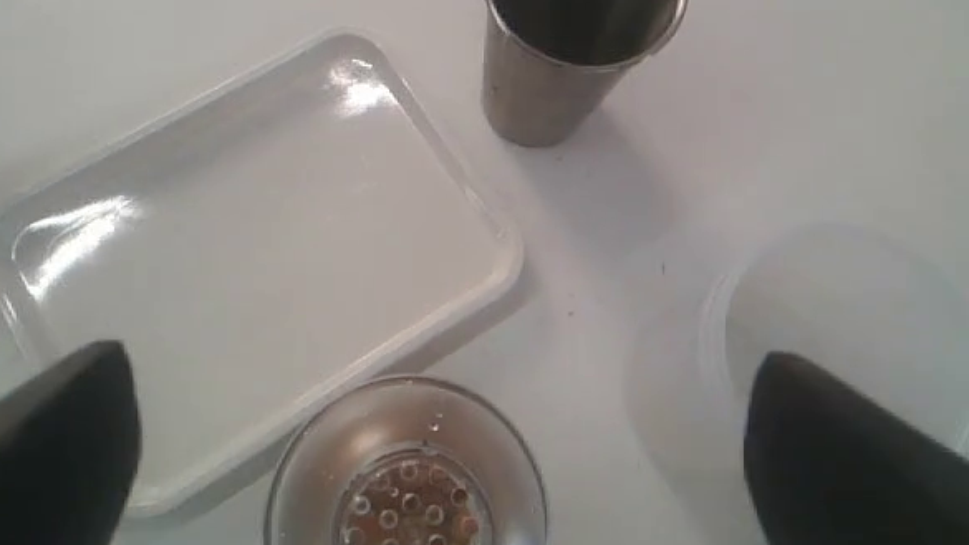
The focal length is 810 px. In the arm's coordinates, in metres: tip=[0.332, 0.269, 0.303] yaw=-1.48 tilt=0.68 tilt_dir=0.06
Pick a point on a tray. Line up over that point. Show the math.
Tray: pixel (290, 232)
Where the gripper would land: (419, 468)
Error right in the image ≈ -0.066 m
Error up in the image ≈ 0.121 m
Image right, in the arm's axes = (cos(yaw), sin(yaw)) = (cos(-1.48), sin(-1.48)) = (0.091, -0.996)
Image up, in the arm's axes = (-sin(yaw), cos(yaw)) = (0.996, 0.091)
Move = error right · image right + error up · image up = -0.066 · (0.091, -0.996) + 0.121 · (0.996, 0.091) = (0.115, 0.077) m
Goal = tip + move = (0.332, 0.269) + (0.115, 0.077) = (0.447, 0.346) m
Length of the move = √(0.115² + 0.077²) = 0.138 m
Lined up to begin with (within 0.02 m)? 0.138 ≥ 0.02, so no
